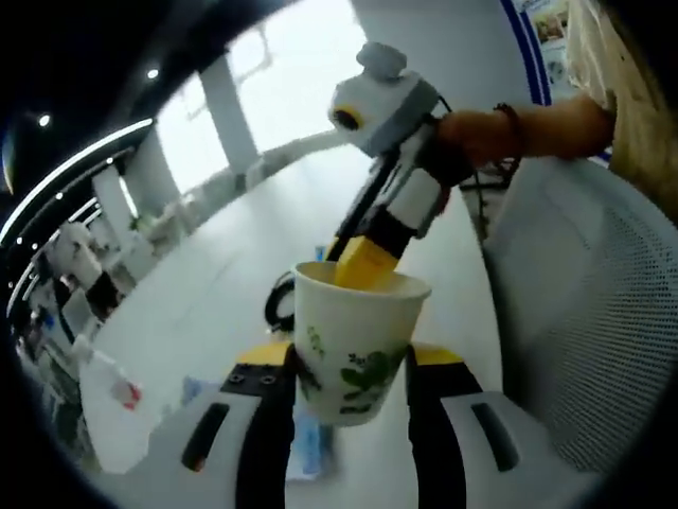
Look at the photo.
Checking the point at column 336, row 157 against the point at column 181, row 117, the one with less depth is the point at column 336, row 157.
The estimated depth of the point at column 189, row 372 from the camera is 0.8 ft.
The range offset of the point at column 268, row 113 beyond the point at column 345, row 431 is 7.0 ft.
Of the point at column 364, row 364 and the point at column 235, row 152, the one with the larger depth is the point at column 235, row 152.
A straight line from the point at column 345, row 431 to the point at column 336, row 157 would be 4.8 ft long.
